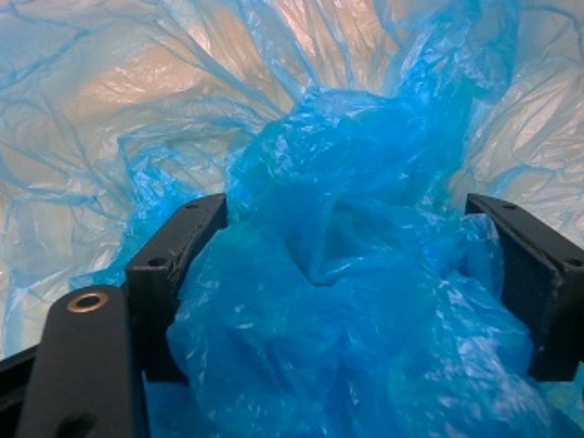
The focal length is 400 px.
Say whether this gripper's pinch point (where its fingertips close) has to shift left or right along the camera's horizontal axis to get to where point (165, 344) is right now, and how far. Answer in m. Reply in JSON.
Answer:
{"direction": "left", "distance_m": 0.041}

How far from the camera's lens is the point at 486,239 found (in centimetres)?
8.6

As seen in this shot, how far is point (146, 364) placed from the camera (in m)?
0.077

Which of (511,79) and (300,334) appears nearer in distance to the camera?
(300,334)

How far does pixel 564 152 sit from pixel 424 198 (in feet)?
0.188

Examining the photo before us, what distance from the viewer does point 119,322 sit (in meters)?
0.066

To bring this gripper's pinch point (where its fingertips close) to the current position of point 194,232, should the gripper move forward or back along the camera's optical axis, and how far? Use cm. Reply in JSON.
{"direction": "back", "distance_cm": 2.3}

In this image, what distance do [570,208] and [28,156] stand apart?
19.7 cm

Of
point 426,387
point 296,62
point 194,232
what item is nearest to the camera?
point 426,387

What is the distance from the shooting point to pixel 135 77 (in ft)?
0.559

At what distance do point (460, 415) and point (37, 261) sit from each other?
14.3cm

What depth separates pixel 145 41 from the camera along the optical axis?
0.567 feet

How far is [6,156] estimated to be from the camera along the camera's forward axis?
0.165m

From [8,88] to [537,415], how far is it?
0.694ft

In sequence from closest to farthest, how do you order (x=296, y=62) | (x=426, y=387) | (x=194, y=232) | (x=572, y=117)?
1. (x=426, y=387)
2. (x=194, y=232)
3. (x=572, y=117)
4. (x=296, y=62)

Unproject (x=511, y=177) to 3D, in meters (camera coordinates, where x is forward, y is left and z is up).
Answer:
(0.123, -0.071, 0.013)

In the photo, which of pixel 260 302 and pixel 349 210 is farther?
pixel 349 210

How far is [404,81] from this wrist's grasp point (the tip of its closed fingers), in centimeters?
5.9

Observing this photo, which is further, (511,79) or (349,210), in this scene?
(511,79)

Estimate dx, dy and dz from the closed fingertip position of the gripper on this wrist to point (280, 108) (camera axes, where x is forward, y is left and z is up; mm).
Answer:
(48, 22, 51)

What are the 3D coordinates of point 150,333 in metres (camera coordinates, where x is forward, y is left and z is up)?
(0.076, 0.027, -0.022)

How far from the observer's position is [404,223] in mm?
92

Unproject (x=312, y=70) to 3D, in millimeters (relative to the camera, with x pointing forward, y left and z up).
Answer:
(159, -9, 60)

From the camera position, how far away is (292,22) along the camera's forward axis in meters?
0.161

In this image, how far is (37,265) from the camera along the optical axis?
14.1cm

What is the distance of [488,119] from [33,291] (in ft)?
0.534

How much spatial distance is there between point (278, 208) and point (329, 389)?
0.045 meters
